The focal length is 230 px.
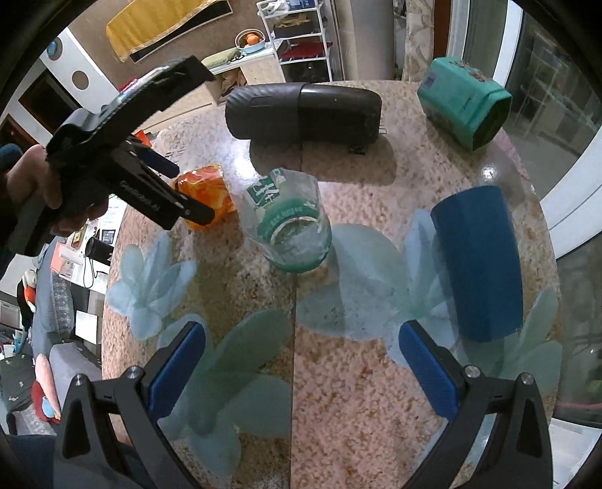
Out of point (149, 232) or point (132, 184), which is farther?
point (149, 232)

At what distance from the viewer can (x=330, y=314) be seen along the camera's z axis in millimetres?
185

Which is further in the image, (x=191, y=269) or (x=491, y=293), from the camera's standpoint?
(x=191, y=269)

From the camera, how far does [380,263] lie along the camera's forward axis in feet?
0.638

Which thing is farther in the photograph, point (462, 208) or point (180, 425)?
point (180, 425)

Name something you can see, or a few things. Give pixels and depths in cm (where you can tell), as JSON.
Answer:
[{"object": "table", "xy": [358, 395], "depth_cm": 15.9}, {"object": "blue cup", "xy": [480, 260], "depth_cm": 12.5}, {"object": "teal cup", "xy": [465, 102], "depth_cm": 15.4}, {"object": "glass cup", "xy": [288, 222]}, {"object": "black case", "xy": [303, 111], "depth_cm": 20.4}]

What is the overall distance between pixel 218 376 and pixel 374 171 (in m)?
0.254

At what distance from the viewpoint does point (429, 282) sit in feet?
0.598

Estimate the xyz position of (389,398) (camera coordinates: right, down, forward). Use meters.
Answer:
(0.071, 0.117, 0.154)

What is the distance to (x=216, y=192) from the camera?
20.9 centimetres

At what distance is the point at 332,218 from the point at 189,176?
0.485 feet

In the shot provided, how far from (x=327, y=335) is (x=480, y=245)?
0.136 meters

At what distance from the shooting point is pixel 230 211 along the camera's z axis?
0.745 ft

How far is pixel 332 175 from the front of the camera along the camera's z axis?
0.231 meters

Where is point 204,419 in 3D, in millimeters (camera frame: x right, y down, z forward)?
(-91, 150, 160)

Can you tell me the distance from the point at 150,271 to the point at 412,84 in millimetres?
487

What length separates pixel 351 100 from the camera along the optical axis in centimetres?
19.2

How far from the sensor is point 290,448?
0.480ft
